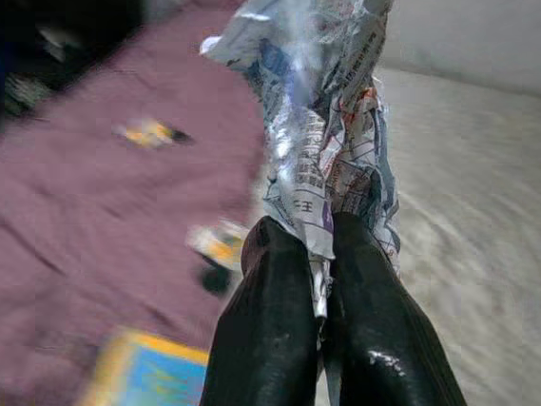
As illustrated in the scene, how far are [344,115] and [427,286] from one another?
0.532 meters

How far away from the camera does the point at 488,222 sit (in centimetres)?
69.0

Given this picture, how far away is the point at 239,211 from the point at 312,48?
1.784 feet

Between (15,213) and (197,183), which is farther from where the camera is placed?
(197,183)

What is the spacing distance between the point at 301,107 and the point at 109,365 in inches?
15.01

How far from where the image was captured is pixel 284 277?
0.063 metres

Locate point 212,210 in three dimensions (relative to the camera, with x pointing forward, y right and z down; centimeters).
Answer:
(60.0, -9.0, 1.2)

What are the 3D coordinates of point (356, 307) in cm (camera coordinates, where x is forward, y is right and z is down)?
(6.1, 1.3, 1.7)

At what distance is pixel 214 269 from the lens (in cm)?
51.7

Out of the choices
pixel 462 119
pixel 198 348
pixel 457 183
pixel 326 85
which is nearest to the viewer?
pixel 326 85

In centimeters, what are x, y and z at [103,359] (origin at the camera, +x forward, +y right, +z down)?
(37.9, -16.4, 15.4)

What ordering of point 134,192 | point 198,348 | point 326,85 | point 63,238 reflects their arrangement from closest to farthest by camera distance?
1. point 326,85
2. point 198,348
3. point 63,238
4. point 134,192

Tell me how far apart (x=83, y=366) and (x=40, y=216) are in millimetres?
265

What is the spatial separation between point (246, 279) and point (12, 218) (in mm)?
583

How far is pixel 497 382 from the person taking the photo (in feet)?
1.469

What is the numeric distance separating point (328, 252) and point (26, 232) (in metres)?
0.561

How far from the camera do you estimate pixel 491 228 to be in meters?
0.675

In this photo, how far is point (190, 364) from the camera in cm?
40.0

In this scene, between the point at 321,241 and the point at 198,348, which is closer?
the point at 321,241

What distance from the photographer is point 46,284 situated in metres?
0.450

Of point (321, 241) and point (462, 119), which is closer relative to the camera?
point (321, 241)

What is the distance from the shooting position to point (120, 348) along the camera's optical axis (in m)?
0.390

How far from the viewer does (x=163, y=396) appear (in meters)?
0.372
